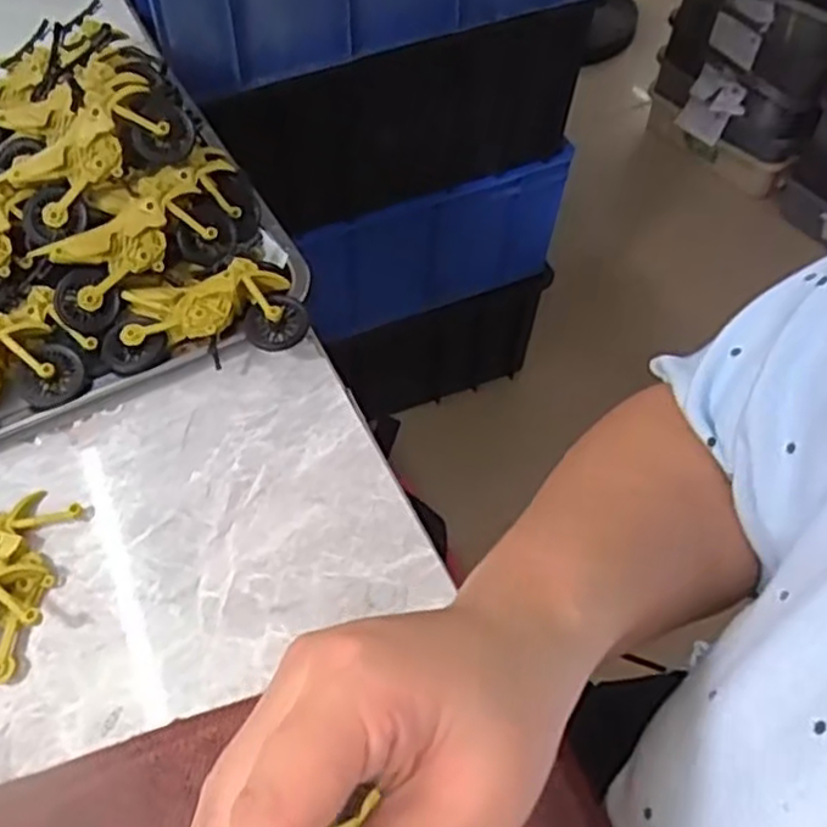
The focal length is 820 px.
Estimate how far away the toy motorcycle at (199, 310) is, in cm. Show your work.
Edges: (116, 328), (307, 327)
Real span: about 11.6 cm
Span in the image = sqrt((307 - 116)^2 + (328 - 327)^2) = 191 px
Distance from the camera = focal length * real span / span in the image = 820 * 11.6 / 191 = 49.8 cm
